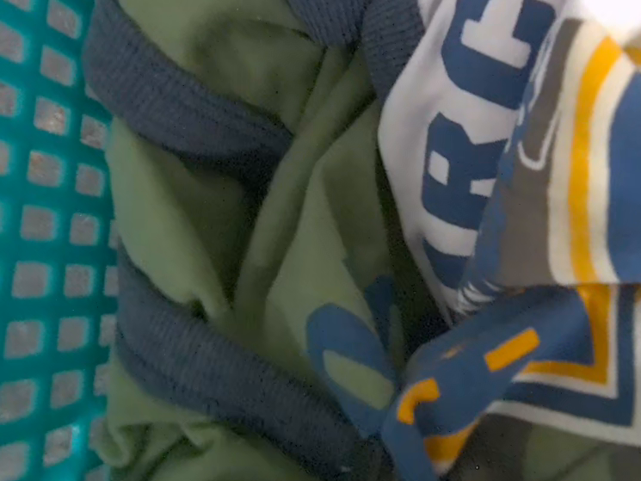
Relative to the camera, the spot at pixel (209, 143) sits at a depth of 15cm.
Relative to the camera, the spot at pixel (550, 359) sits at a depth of 9cm.
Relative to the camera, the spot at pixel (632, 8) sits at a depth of 9cm.
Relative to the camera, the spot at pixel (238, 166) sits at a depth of 16cm.
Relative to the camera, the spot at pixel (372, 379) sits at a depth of 11cm.
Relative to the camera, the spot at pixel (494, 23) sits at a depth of 10cm.
